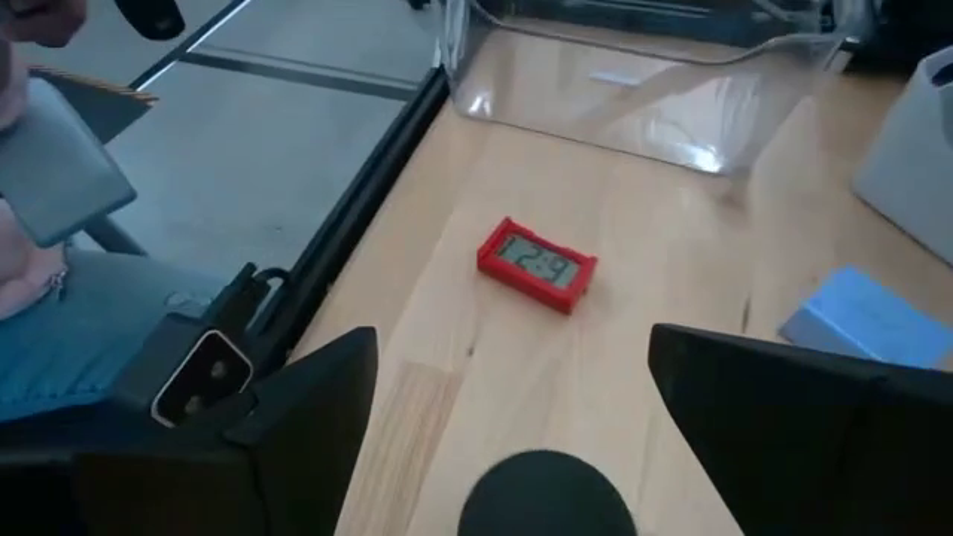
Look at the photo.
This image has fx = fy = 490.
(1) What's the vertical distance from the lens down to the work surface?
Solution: 240 mm.
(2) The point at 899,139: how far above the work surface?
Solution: 47 mm.
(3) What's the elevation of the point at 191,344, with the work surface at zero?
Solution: 56 mm.
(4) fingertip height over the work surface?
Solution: 141 mm.
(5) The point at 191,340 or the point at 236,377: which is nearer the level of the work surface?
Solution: The point at 236,377.
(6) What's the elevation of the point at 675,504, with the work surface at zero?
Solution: 0 mm.
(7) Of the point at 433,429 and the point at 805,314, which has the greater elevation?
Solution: The point at 805,314.
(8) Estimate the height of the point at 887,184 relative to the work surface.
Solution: 22 mm.
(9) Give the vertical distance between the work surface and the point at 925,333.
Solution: 27 mm.
